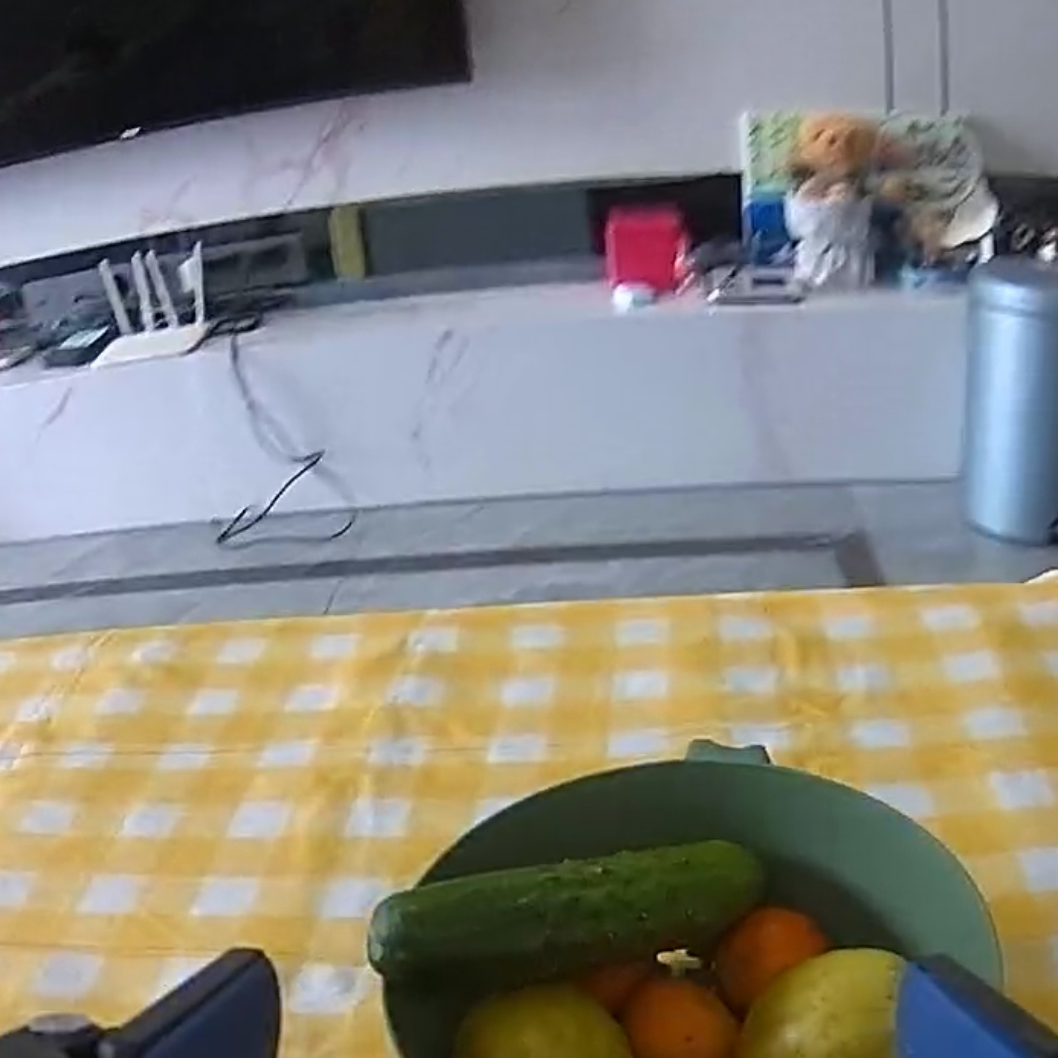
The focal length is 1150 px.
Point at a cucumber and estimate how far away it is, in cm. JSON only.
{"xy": [529, 924], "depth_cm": 35.6}
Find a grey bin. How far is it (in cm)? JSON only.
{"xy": [1046, 332], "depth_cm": 148.2}
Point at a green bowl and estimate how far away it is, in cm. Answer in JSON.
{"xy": [841, 855], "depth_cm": 41.9}
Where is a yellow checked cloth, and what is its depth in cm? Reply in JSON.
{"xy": [61, 822], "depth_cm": 56.5}
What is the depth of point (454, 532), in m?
1.825
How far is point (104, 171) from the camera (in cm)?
183.9
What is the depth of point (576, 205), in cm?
192.2
